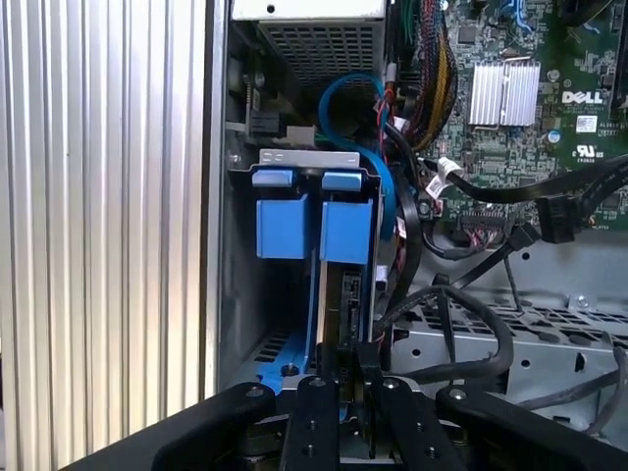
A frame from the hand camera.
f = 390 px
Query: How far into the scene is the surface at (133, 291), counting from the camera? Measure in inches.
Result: roughly 14.2in
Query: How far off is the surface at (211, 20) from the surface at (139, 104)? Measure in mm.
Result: roughly 219mm
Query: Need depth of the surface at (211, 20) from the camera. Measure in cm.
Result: roughly 15.5cm
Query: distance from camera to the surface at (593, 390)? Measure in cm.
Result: roughly 20.0cm
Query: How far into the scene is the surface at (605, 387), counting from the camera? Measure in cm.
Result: roughly 19.9cm
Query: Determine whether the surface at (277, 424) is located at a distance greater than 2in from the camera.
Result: yes
